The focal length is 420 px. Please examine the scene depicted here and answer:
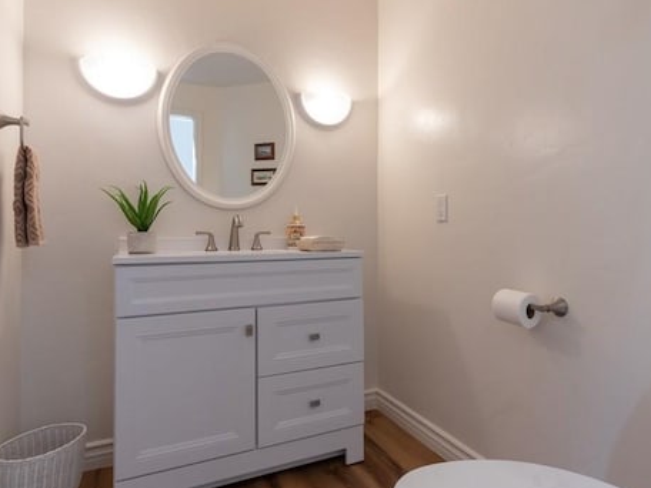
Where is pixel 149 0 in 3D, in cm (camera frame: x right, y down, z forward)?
(-73, -103, 186)

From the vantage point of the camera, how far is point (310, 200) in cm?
215

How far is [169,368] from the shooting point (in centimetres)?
149

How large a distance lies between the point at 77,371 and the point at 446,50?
1.97 m

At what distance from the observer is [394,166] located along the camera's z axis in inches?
83.6

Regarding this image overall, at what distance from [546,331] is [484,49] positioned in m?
1.03

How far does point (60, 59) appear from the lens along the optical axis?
1.75m

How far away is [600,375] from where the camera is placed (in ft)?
3.56

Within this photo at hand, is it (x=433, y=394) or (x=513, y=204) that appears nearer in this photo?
(x=513, y=204)

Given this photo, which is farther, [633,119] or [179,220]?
[179,220]

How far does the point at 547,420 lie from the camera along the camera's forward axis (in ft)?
4.14

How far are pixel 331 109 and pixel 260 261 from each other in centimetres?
96

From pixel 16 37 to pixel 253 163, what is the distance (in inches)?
36.9

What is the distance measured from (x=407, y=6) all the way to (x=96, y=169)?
157 cm

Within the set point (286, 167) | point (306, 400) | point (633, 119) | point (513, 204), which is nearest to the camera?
point (633, 119)

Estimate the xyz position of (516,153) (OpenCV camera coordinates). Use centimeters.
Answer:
(64, -31, 135)

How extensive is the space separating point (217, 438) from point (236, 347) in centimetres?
32

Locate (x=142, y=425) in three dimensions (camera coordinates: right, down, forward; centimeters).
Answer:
(-58, 58, 146)

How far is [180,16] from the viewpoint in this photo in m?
1.91

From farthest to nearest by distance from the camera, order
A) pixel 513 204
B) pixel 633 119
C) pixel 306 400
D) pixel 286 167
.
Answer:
pixel 286 167 > pixel 306 400 > pixel 513 204 > pixel 633 119

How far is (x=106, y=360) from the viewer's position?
1.84 meters

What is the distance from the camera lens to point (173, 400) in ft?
4.90

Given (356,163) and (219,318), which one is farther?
(356,163)
